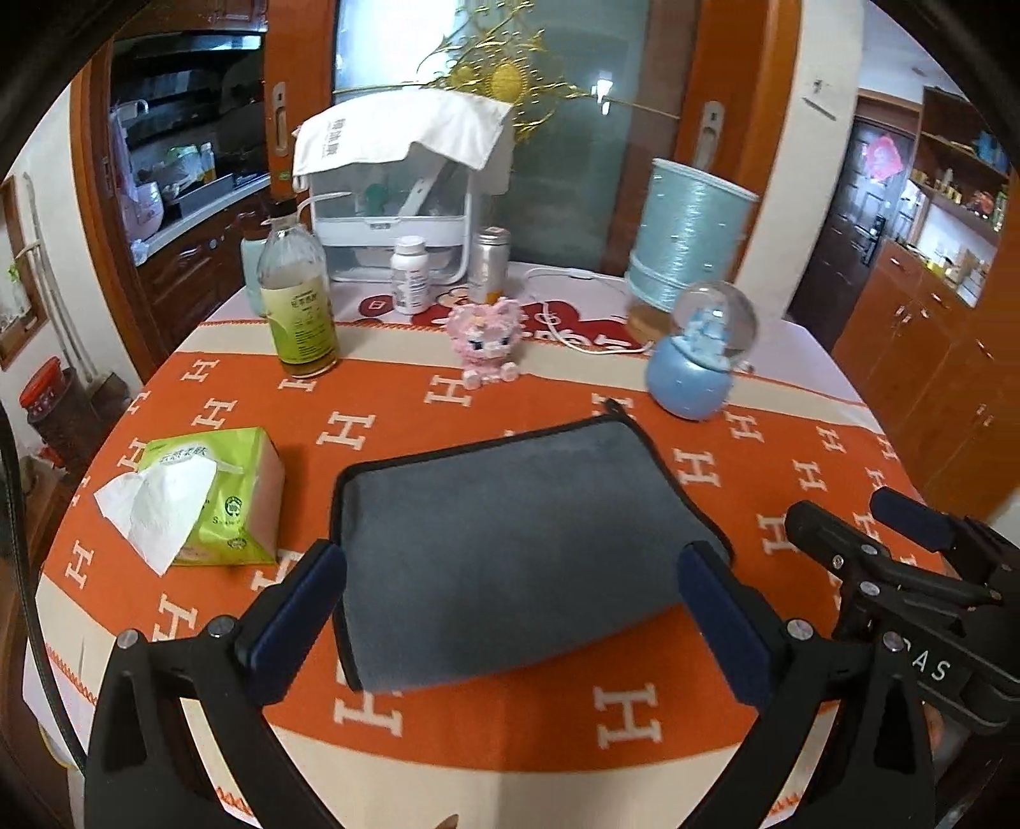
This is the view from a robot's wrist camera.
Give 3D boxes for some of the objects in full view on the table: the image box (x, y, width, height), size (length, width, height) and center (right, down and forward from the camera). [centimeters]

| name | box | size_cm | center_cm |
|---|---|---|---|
| green tissue pack | [138, 427, 146, 138] | [14.1, 9.5, 7.2] | [-24.4, 6.9, 23.5] |

